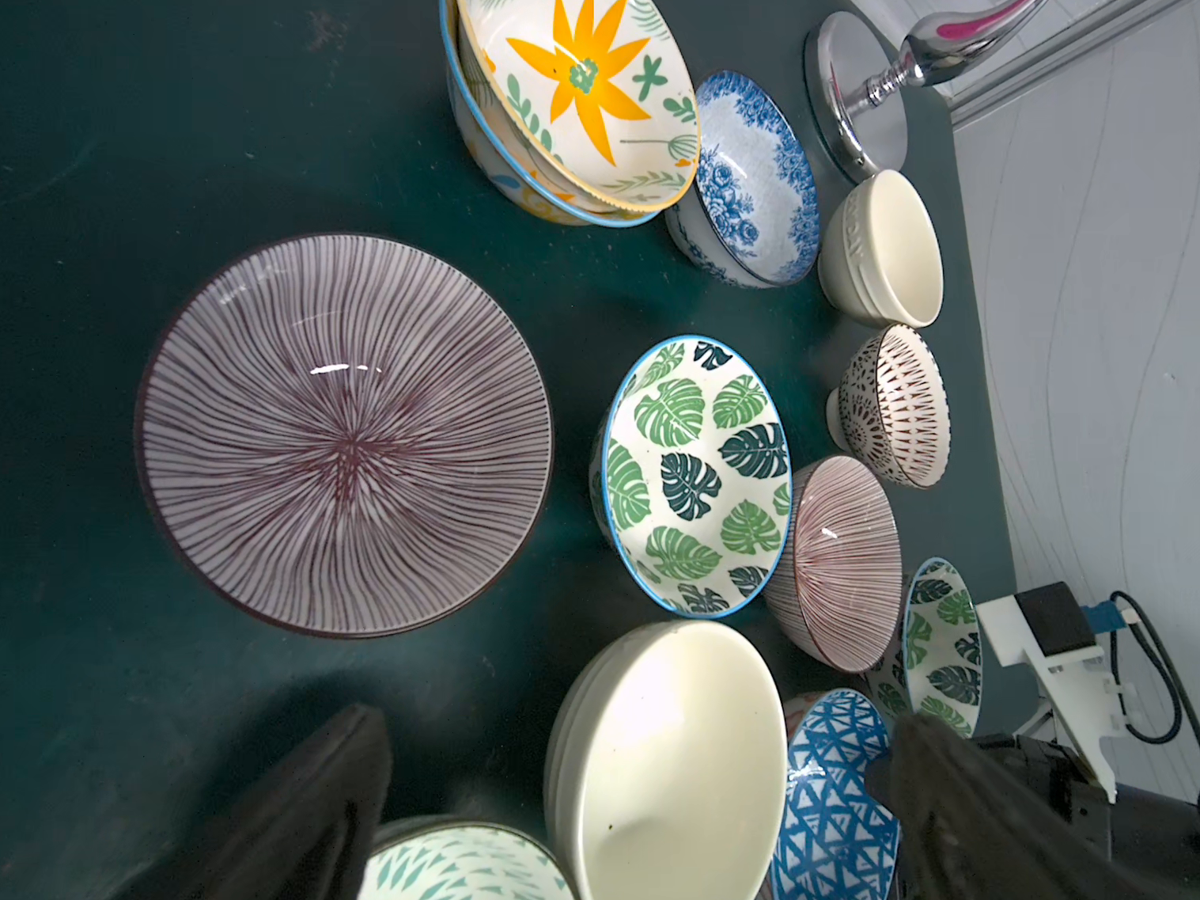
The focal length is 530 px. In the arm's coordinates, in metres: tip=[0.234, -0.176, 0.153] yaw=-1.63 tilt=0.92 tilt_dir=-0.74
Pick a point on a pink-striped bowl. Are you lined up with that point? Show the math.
Pink-striped bowl: at (834, 585)
Spot straight below the gripper: (403, 643)
Gap right in the image ~ 0.259 m
Gap up in the image ~ 0.012 m
Image right, in the arm's axes = (cos(yaw), sin(yaw)) = (cos(-1.63), sin(-1.63)) = (-0.059, -0.998)
Image up, in the arm's axes = (-sin(yaw), cos(yaw)) = (0.998, -0.059)
Move = gap right * image right + gap up * image up = 0.259 * (-0.059, -0.998) + 0.012 * (0.998, -0.059) = (-0.003, -0.259) m
Goal = tip + move = (0.234, -0.176) + (-0.003, -0.259) = (0.231, -0.435) m
Length of the move = sqrt((-0.003)**2 + (-0.259)**2) = 0.259 m
Lined up (within 0.02 m)? 0.259 >= 0.02, so no
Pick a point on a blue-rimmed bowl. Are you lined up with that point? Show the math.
Blue-rimmed bowl: at (745, 225)
Spot straight below the gripper: (403, 643)
Gap right in the image ~ 0.175 m
Gap up in the image ~ 0.220 m
Image right, in the arm's axes = (cos(yaw), sin(yaw)) = (cos(-1.63), sin(-1.63)) = (-0.059, -0.998)
Image up, in the arm's axes = (-sin(yaw), cos(yaw)) = (0.998, -0.059)
Move = gap right * image right + gap up * image up = 0.175 * (-0.059, -0.998) + 0.220 * (0.998, -0.059) = (0.209, -0.188) m
Goal = tip + move = (0.234, -0.176) + (0.209, -0.188) = (0.443, -0.364) m
Length of the move = sqrt(0.209**2 + (-0.188)**2) = 0.281 m
Lined up (within 0.02 m)? 0.281 >= 0.02, so no
